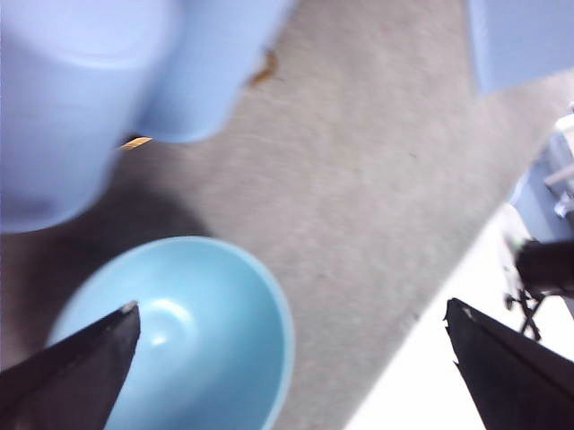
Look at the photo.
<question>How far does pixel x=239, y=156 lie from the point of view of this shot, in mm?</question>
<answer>Maybe 301 millimetres.</answer>
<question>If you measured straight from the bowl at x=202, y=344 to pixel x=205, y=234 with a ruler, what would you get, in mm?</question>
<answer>They're about 71 millimetres apart.</answer>
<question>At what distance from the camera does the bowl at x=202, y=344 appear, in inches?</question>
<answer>The bowl at x=202, y=344 sits about 9.9 inches away.</answer>
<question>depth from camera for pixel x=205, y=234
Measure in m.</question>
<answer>0.276 metres from the camera.</answer>
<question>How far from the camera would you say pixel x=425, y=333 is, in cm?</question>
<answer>Maybe 38.4 centimetres.</answer>
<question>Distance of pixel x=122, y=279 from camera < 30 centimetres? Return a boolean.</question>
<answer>true</answer>
